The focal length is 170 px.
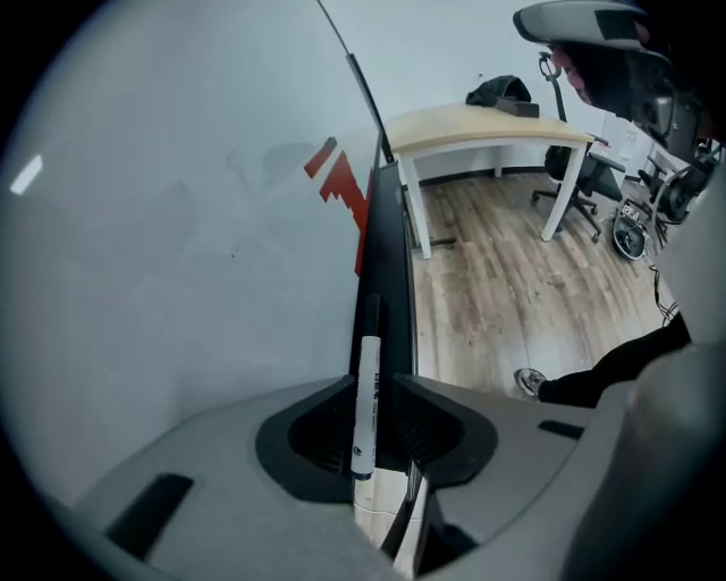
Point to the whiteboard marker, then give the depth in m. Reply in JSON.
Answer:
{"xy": [365, 352], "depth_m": 0.120}

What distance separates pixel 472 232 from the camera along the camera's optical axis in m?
1.129

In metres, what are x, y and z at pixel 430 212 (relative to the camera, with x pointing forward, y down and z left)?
(1.364, -0.682, -0.554)

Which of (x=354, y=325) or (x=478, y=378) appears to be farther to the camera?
(x=478, y=378)

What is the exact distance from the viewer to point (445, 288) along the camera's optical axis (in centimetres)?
101.3

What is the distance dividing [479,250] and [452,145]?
0.743 metres

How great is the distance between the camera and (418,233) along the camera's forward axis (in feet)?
3.700

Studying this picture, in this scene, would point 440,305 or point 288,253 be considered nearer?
point 288,253

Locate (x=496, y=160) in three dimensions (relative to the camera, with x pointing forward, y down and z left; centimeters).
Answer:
(120.1, -129.1, -127.8)

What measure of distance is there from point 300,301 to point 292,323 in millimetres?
14

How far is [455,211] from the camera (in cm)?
127.7

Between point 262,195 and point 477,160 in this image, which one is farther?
point 477,160

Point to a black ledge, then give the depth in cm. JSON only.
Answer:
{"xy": [391, 261], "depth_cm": 17.4}

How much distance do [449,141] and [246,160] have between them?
0.784 metres

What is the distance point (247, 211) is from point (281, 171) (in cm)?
4.1

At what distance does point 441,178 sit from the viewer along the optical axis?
1.485m

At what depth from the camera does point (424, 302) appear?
1.020 meters

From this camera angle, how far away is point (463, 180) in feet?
4.692

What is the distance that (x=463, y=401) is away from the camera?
2.53 inches
